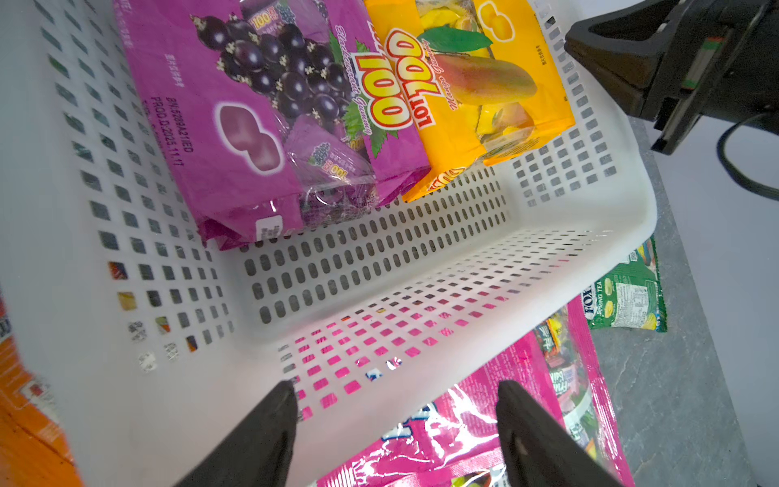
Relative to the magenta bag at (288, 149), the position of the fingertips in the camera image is lower.
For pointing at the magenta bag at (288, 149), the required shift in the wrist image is up.
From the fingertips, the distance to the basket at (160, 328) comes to 3.7 inches.
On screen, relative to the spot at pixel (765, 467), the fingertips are higher.
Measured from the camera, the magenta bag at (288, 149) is 5.9 inches away.
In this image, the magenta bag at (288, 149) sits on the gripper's left.
